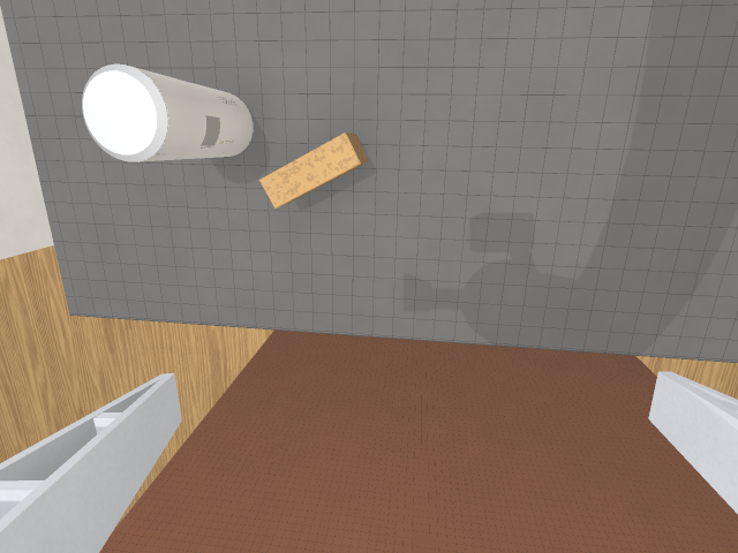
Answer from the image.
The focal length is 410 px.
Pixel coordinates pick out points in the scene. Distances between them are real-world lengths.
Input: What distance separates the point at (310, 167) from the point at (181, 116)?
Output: 9.4 cm
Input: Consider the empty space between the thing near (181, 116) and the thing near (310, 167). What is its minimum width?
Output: 3.7 cm
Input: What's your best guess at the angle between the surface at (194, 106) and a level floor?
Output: 90 degrees
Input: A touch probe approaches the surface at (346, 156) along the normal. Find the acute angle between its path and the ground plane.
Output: 90 degrees
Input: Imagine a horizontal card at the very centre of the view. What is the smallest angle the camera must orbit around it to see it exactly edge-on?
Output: 71 degrees
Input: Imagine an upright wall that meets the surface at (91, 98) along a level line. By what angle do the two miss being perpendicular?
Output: 0 degrees
